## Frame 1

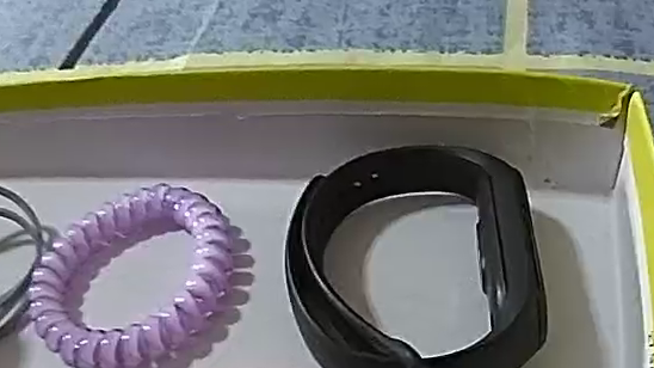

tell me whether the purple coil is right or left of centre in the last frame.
left
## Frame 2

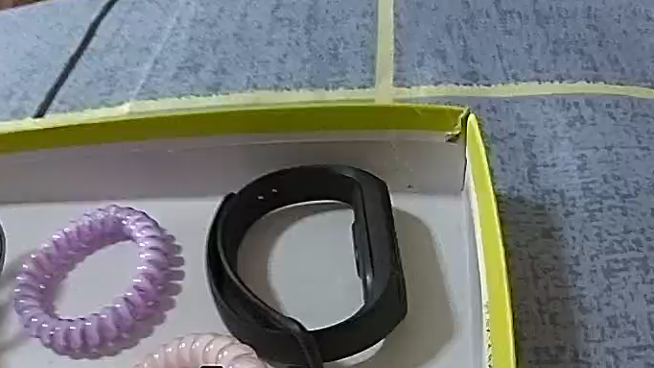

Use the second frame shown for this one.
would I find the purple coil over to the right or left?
left
